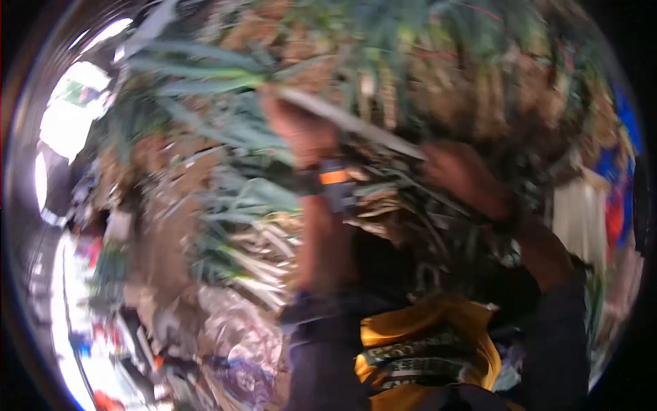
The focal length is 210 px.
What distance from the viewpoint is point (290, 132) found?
0.280 m

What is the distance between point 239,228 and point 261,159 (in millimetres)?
338

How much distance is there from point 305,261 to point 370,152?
1.811 ft

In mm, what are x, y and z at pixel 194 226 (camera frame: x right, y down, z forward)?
(-746, 124, 996)

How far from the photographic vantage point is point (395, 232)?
2.458ft

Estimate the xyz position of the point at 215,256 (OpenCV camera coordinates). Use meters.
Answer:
(-0.572, 0.266, 0.926)

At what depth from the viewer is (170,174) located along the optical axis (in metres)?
1.149

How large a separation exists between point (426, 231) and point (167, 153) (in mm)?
1655

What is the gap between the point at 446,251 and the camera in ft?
2.037

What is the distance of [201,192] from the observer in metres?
1.012

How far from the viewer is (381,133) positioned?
1.054 ft

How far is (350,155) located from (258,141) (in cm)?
38.5

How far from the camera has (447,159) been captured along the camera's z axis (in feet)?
0.924

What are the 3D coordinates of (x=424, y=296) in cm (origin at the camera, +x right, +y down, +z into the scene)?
(35.9, 35.1, 68.6)

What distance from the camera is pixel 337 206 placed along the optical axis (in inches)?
10.81

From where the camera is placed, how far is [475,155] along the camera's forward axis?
261 mm
